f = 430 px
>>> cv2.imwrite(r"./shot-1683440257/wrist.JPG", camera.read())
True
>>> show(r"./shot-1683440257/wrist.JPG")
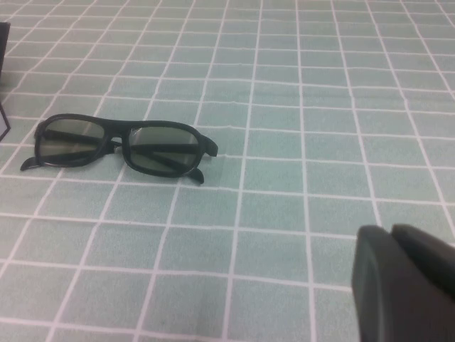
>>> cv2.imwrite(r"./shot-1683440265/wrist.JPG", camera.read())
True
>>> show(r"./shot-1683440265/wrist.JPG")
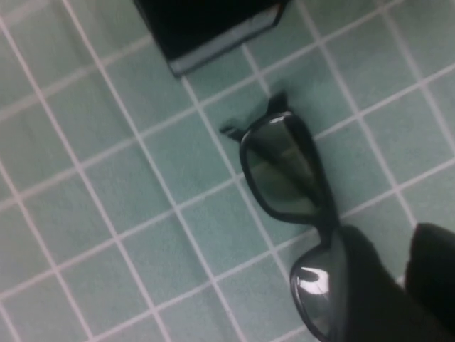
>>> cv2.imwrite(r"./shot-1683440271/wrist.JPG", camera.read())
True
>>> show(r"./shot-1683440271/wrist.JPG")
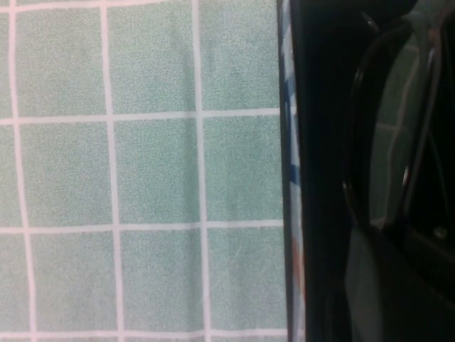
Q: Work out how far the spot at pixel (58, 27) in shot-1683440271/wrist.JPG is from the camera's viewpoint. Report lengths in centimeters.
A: Maybe 21.7 cm.
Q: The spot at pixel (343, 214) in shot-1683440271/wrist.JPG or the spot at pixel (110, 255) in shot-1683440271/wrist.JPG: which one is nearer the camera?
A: the spot at pixel (343, 214) in shot-1683440271/wrist.JPG
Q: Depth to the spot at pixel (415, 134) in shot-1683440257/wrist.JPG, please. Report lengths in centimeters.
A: The depth is 41.2 cm.
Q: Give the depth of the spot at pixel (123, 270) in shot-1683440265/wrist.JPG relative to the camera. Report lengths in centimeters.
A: I'd say 27.7 cm.
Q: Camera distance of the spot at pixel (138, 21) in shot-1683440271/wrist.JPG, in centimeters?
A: Maybe 21.4 cm.
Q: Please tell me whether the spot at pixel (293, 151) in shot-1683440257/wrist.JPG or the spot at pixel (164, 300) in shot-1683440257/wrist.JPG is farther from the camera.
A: Probably the spot at pixel (293, 151) in shot-1683440257/wrist.JPG.
